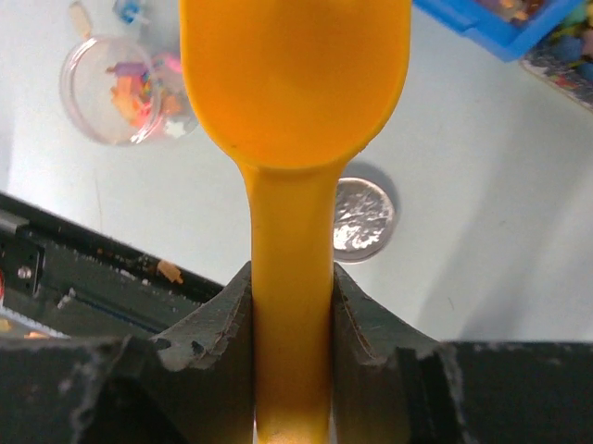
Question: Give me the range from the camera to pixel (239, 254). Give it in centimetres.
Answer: Around 43.0 centimetres.

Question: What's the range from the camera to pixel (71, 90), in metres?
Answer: Somewhere near 0.337 metres.

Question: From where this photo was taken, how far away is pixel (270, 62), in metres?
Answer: Maybe 0.095 metres.

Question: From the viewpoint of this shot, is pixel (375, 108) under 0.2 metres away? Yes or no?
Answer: Yes

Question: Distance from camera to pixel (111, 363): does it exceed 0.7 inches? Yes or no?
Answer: Yes

